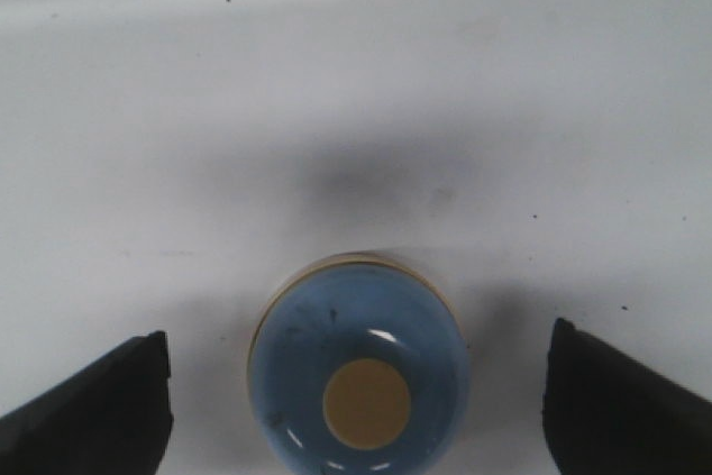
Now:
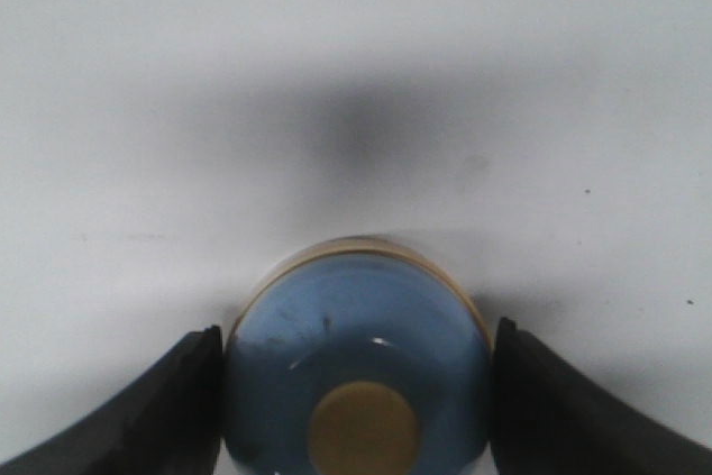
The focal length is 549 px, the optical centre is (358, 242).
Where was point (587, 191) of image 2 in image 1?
[535, 216]
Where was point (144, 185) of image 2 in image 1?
[176, 216]
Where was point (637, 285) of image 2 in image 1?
[580, 293]
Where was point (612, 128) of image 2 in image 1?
[553, 165]
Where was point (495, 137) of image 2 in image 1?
[458, 174]
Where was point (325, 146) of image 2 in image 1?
[321, 183]
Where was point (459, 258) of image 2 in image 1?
[432, 272]
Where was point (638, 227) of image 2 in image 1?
[578, 245]
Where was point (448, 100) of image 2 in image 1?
[419, 145]
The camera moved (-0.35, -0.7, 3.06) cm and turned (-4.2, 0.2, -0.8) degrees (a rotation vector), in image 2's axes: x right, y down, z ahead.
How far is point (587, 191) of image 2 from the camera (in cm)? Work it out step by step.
Same point in image 1: (535, 216)
Lens distortion: small
Without the rotation = (535, 216) rotated by (4.2, -0.2, 0.8) degrees = (535, 178)
Disparity in x = 535 - 587 = -52 px
Pixels from centre = 535 - 358 = 177 px
Depth = (focal length * move right - pixels from centre * move ahead) / disparity = (549 * (-0.35) - 177 * 3.06) / (-52) = (-192.15 - 541.62) / (-52) = -733.77 / (-52) = 14.1 cm
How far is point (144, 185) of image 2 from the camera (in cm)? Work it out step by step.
Same point in image 1: (176, 216)
Lens distortion: small
Without the rotation = (176, 216) rotated by (4.2, -0.2, 0.8) degrees = (173, 173)
Disparity in x = 173 - 144 = 29 px
Pixels from centre = 173 - 358 = -185 px
Depth = (focal length * move right - pixels from centre * move ahead) / disparity = (549 * (-0.35) - (-185) * 3.06) / 29 = (-192.15 - (-566.1)) / 29 = 373.95 / 29 = 12.9 cm
